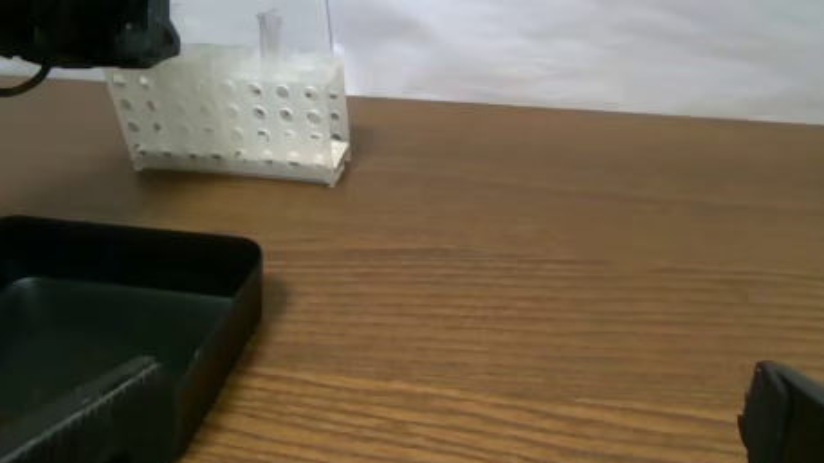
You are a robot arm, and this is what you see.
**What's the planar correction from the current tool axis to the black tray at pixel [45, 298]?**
Move 25.5 centimeters left and 14.0 centimeters down.

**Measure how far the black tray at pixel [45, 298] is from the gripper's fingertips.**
The gap is 36.0 centimeters.

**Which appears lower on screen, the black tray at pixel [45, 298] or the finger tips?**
The finger tips are lower in the frame.

